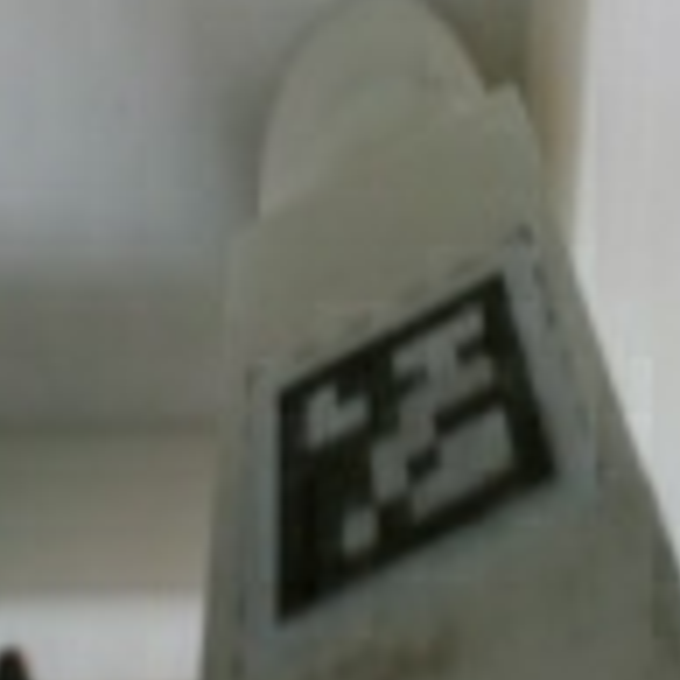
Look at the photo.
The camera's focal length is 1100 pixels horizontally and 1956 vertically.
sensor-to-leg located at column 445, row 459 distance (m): 0.09
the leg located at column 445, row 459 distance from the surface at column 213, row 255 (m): 0.07
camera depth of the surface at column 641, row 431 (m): 0.13
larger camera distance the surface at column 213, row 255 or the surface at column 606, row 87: surface at column 213, row 255
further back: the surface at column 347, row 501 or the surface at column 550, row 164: surface at column 550, row 164
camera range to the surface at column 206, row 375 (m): 0.15
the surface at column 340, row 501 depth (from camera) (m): 0.09
